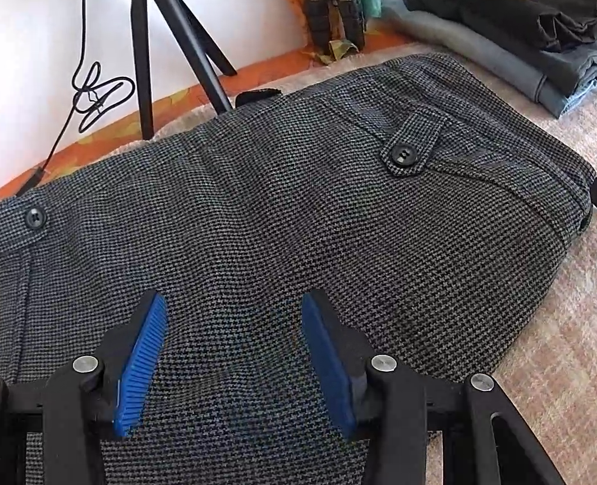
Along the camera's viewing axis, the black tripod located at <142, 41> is 25.0 centimeters out.
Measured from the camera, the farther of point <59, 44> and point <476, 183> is point <59, 44>.
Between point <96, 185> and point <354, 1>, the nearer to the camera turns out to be point <96, 185>.
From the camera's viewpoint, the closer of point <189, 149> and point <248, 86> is point <189, 149>.
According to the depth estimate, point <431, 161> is 21.4 centimeters from the camera.
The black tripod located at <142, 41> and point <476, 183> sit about 29.4 centimeters from each other.
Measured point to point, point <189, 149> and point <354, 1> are 25.0 centimeters apart.
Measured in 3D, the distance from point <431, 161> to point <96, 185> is 23.2 centimeters.
